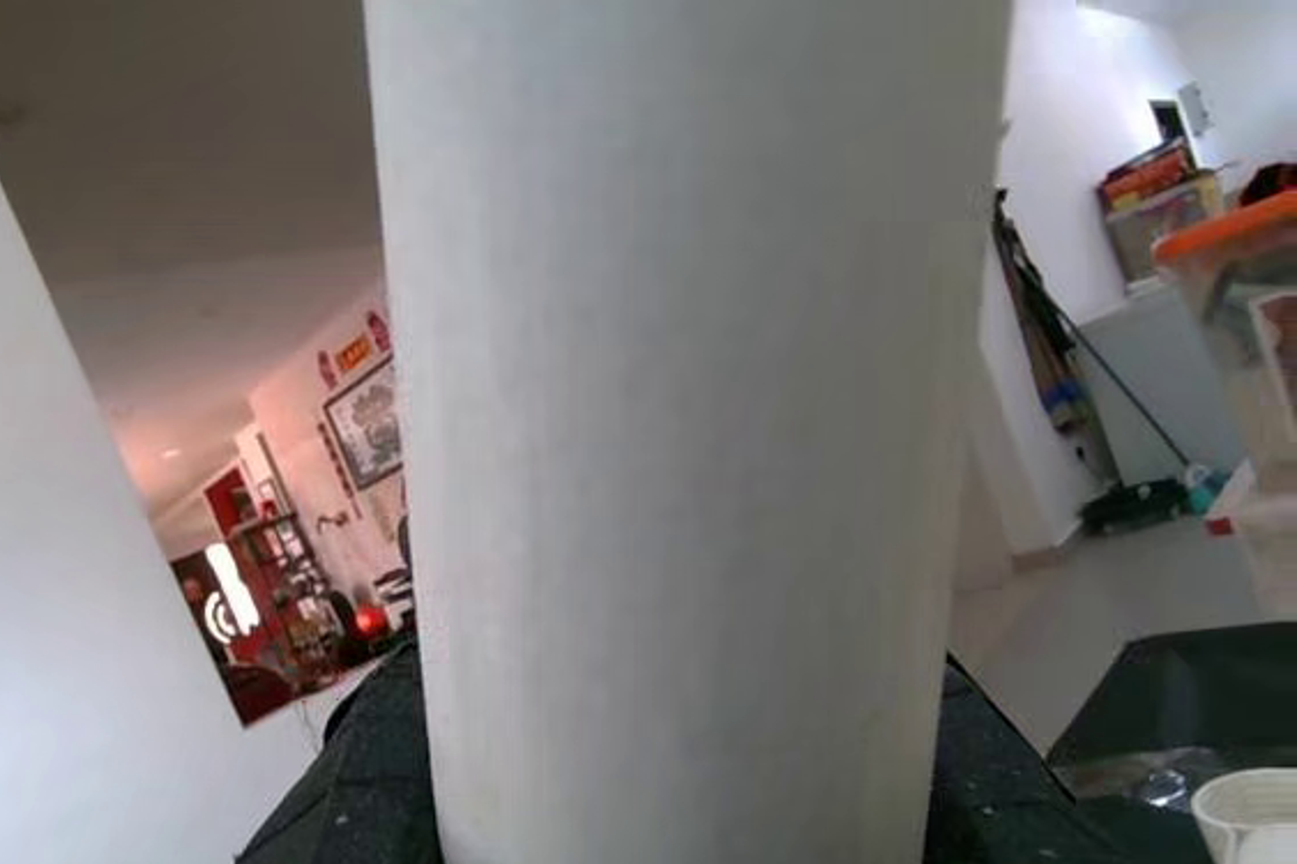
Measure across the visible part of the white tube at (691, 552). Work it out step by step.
Real size ≈ 3.3 cm
Edges: (415, 552), (947, 552)
Size in the image = 947 - 415 = 532 px
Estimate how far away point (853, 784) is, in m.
0.056
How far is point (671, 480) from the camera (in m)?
0.052
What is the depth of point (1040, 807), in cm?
6.4
